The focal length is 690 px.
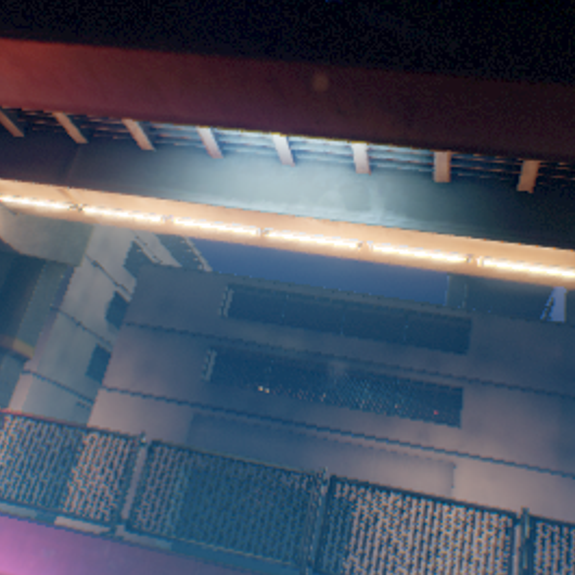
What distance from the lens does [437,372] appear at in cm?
2962

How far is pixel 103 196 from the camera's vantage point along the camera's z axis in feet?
55.1

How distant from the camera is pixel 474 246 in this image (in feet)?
48.5

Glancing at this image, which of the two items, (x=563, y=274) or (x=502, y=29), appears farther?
(x=563, y=274)

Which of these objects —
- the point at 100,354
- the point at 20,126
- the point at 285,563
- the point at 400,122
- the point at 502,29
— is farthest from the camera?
the point at 100,354

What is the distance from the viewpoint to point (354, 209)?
49.7 ft

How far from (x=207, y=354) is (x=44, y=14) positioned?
71.2ft

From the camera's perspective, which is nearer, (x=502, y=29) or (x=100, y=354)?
(x=502, y=29)

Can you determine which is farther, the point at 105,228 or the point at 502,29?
the point at 105,228

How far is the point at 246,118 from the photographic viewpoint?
39.1 ft

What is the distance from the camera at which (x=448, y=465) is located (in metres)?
28.6

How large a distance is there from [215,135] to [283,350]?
16.7m

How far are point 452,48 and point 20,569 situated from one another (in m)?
8.89

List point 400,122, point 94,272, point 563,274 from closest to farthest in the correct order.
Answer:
point 400,122 < point 563,274 < point 94,272

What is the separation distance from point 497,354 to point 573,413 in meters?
3.68

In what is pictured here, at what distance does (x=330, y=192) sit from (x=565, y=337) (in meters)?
17.9

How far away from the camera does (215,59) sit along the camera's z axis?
10.5 metres

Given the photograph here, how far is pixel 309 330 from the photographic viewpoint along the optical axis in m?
31.3

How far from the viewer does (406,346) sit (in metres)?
30.2

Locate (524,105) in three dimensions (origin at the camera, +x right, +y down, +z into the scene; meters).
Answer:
(3.51, -2.72, 9.81)

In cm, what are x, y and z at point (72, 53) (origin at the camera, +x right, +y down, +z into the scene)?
(-350, -389, 1123)

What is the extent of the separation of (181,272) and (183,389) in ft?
18.2

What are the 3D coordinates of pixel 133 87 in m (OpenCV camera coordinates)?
(-2.63, -3.50, 11.82)
